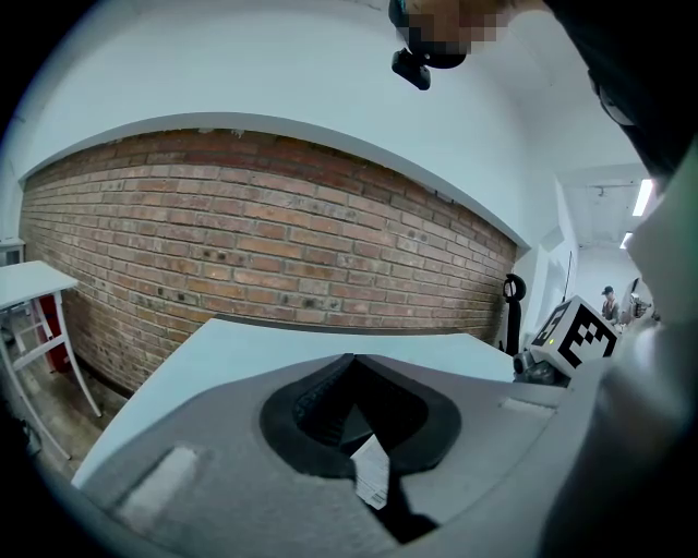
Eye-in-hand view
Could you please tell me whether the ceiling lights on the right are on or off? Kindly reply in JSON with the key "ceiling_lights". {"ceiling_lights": "on"}
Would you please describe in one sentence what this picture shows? A wide-angle view from a gripper shows its dark jaws by a small white item over a pale table, with a brick wall behind, a white table to the left, and a black-and-white marker cube to the right.
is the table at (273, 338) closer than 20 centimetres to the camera no
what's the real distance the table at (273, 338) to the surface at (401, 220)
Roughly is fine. 65 centimetres
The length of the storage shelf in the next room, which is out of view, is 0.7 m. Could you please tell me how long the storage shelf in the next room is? The storage shelf in the next room is 0.7 m long.
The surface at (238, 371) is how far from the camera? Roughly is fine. 29 centimetres
